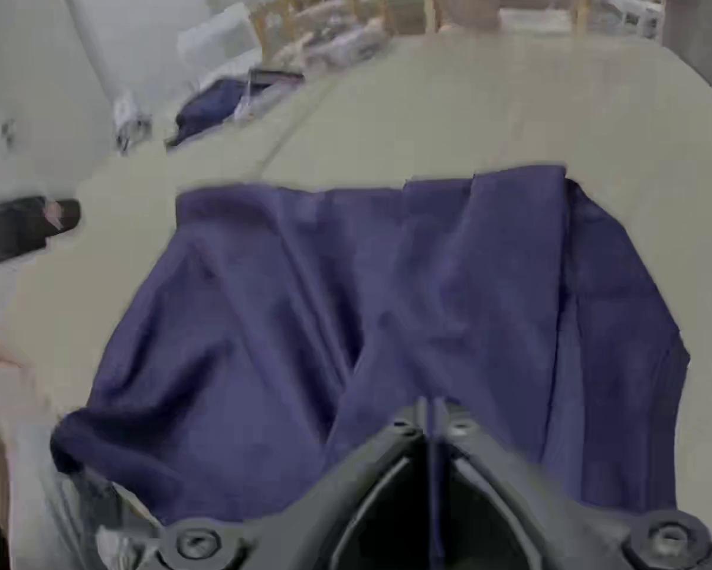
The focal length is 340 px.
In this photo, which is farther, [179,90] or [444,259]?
[179,90]

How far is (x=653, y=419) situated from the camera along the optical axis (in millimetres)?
147

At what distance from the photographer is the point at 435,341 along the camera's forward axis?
0.222 m

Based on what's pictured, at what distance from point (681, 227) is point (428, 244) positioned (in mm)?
260

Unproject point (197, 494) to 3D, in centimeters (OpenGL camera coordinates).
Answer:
(-13.3, -16.3, -21.9)

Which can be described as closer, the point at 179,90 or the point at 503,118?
the point at 503,118

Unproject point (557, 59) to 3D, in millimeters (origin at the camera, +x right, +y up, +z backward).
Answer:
(384, 457, -485)

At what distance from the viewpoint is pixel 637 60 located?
425 millimetres

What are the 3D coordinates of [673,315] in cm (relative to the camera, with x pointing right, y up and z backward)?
(24.8, -3.1, -18.3)

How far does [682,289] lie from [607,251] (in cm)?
8.1

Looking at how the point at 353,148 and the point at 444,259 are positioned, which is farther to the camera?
the point at 353,148

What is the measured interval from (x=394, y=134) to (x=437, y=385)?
14.45 inches

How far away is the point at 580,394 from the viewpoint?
17.0 cm

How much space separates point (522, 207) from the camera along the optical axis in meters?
0.246

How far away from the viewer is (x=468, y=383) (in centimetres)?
19.8

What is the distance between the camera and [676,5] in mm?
320

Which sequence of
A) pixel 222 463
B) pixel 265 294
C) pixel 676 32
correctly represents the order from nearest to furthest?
1. pixel 222 463
2. pixel 265 294
3. pixel 676 32

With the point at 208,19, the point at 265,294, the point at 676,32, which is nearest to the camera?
the point at 265,294

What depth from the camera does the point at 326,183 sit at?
422mm

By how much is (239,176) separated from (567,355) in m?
0.515

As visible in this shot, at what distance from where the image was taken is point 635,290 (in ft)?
0.651

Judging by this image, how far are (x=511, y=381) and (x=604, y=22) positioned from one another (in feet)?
12.438

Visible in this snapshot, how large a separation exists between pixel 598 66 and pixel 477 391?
2.195 ft
